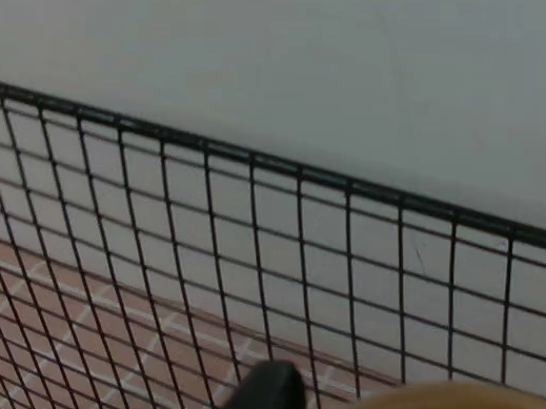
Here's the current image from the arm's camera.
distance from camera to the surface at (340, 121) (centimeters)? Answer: 40 cm.
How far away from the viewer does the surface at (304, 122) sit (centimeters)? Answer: 41 cm.
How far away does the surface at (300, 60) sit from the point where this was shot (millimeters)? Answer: 390 mm.
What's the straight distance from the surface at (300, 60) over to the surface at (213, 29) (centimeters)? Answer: 4 cm.
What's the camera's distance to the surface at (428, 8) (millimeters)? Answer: 339 mm.
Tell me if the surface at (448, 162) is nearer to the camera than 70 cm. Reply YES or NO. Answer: YES.
